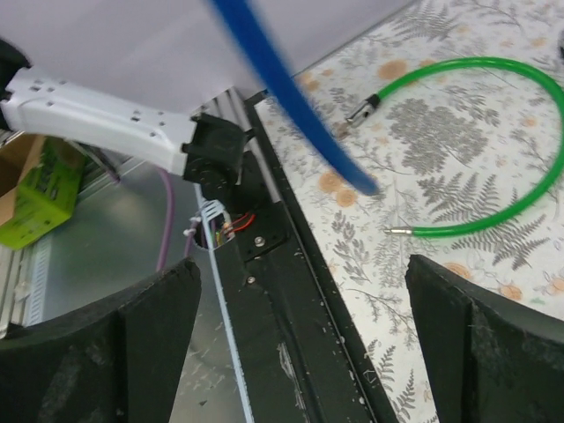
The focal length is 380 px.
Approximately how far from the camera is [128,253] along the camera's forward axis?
0.66m

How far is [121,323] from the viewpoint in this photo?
8.8 cm

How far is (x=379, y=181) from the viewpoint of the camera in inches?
19.66

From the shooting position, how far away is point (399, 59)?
0.60 metres

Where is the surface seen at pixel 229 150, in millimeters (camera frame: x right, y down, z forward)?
(-64, -75, 475)

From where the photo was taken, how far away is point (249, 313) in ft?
1.58

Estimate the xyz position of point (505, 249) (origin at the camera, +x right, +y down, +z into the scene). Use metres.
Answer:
(0.233, 0.040, 0.382)

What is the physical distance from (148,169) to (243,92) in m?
0.25

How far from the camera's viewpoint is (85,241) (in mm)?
729

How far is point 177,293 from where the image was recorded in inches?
4.94

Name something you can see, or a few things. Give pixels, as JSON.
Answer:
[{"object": "blue cable", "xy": [298, 97]}, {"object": "green cable", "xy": [557, 171]}]

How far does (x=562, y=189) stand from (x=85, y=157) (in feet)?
2.97

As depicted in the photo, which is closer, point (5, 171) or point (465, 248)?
point (465, 248)

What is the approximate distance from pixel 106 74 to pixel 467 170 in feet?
2.05

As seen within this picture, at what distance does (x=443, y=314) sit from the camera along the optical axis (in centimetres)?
10.7

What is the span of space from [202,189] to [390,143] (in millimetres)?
264

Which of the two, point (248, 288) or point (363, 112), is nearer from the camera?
point (248, 288)
